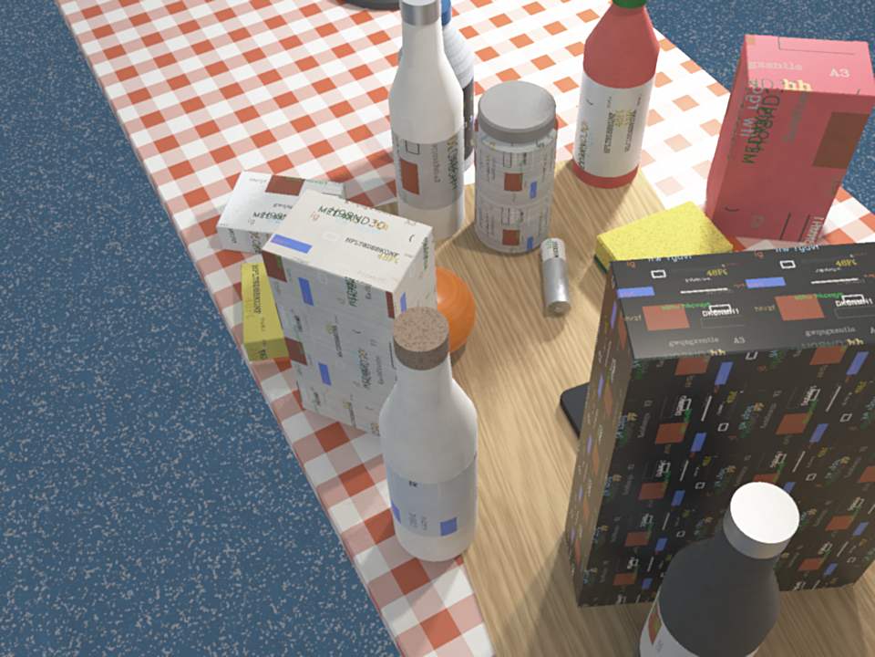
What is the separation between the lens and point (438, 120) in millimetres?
740

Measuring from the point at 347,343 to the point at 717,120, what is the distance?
0.50m

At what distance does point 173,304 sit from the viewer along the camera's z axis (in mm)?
2004

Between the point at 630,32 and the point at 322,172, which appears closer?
the point at 630,32

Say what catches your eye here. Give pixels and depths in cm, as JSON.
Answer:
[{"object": "battery", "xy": [555, 277], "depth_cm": 79.0}]

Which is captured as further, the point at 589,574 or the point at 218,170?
the point at 218,170

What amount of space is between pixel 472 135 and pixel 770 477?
47.8cm

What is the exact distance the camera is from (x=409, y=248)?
59.3 cm

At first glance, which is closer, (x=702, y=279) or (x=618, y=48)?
(x=702, y=279)

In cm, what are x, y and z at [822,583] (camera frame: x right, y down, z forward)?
(25.9, 17.1, 63.5)

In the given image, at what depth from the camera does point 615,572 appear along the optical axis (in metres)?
0.60

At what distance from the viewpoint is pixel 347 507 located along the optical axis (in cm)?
69.3

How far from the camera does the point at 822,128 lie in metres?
0.73

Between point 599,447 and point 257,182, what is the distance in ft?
1.55

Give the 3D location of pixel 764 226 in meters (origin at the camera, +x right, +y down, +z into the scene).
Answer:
(0.285, -0.089, 0.825)

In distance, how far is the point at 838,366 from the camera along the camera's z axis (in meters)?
0.42

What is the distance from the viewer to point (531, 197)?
2.550 feet

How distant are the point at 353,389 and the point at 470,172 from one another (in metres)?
0.30
